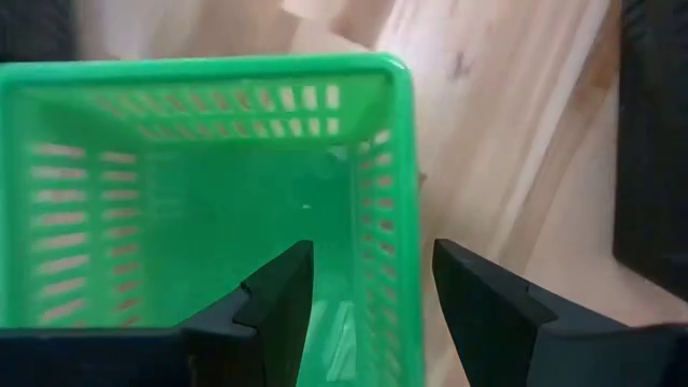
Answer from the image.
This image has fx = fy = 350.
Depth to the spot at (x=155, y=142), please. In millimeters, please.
144mm
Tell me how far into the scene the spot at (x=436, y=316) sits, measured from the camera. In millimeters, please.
159mm
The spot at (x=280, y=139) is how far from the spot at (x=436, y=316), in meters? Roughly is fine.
0.11m
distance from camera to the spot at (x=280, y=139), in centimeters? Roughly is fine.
14cm
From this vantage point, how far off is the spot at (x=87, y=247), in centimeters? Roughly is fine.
12cm
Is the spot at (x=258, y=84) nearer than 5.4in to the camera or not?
yes
